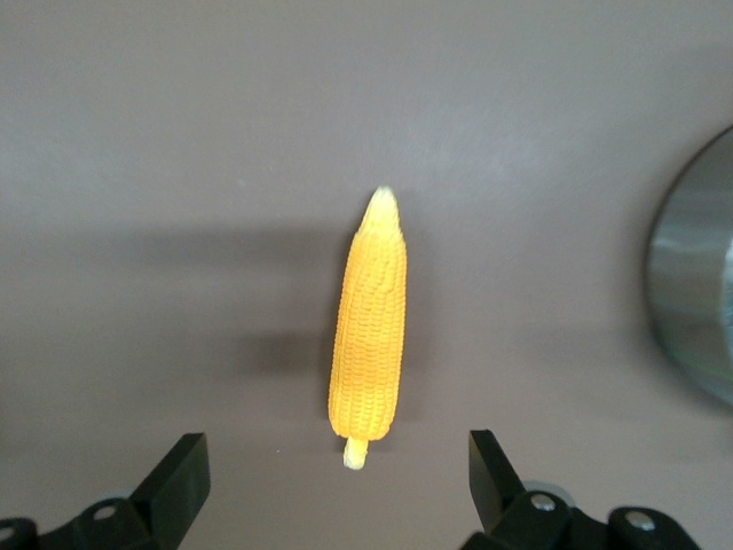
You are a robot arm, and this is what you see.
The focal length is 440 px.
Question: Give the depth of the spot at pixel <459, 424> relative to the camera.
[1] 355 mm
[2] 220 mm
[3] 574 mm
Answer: 1

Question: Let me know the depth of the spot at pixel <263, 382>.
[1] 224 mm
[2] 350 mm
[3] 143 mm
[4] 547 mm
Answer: 2

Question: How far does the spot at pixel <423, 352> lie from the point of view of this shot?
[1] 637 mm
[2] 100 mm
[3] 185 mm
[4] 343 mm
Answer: 4

